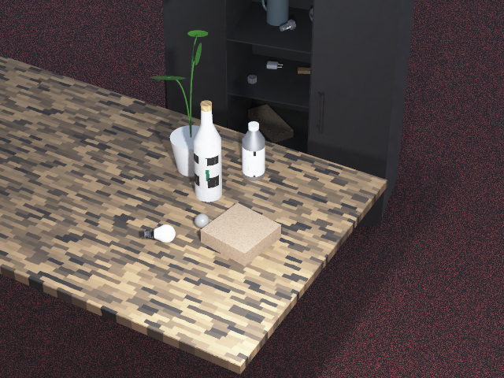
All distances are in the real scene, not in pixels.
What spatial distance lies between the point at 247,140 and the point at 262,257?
372 millimetres

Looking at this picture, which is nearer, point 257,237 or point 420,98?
point 257,237

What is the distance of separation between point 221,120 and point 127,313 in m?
1.479

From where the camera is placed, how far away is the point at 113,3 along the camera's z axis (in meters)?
5.596

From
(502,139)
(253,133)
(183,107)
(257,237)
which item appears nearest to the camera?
(257,237)

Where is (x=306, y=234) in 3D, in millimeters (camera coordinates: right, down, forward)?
(147, 122, 3034)

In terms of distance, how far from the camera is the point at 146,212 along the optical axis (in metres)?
3.108

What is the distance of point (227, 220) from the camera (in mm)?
3009

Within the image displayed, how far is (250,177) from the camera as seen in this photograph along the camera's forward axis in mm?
3217

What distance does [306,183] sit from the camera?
10.543 ft

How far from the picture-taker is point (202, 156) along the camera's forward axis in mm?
3054

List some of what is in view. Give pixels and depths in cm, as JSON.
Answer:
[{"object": "bottle", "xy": [253, 153], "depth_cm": 316.5}, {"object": "box", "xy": [241, 234], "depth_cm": 296.2}]

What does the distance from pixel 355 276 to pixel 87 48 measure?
195.2cm

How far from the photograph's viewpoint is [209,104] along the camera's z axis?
2991mm

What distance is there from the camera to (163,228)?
297.7cm

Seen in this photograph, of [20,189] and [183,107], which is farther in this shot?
[183,107]

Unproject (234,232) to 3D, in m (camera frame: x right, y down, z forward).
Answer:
(-0.047, 0.115, 2.967)

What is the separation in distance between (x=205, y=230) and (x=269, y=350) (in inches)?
33.34
